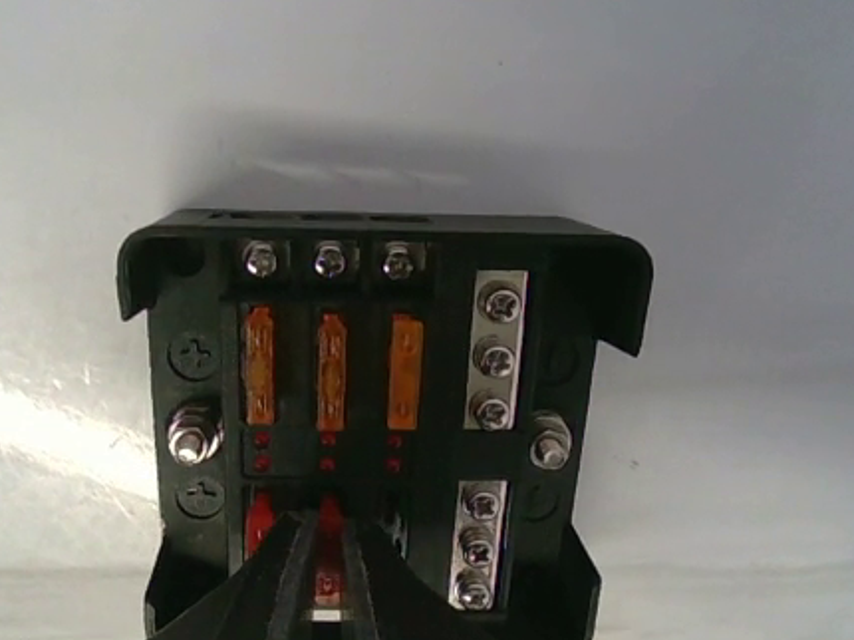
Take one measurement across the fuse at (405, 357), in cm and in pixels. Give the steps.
True span ≈ 2.0 cm
Edge pixels: (401, 430), (408, 317)
Apparent span = √((408 − 401)² + (430 − 317)²) = 113 px
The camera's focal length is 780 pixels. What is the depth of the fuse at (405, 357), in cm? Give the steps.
Depth = focal length × true span ÷ apparent span = 780 × 2.0 ÷ 113 = 13.8 cm
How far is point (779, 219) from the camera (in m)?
0.15
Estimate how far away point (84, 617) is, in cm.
18.9
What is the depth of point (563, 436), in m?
0.14
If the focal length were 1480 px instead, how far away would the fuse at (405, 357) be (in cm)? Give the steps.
Depth = focal length × true span ÷ apparent span = 1480 × 2.0 ÷ 113 = 26.2 cm
